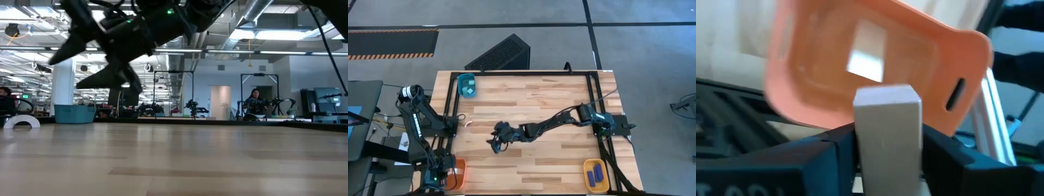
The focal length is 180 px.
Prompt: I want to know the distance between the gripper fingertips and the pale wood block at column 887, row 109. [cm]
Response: That's about 3.6 centimetres.

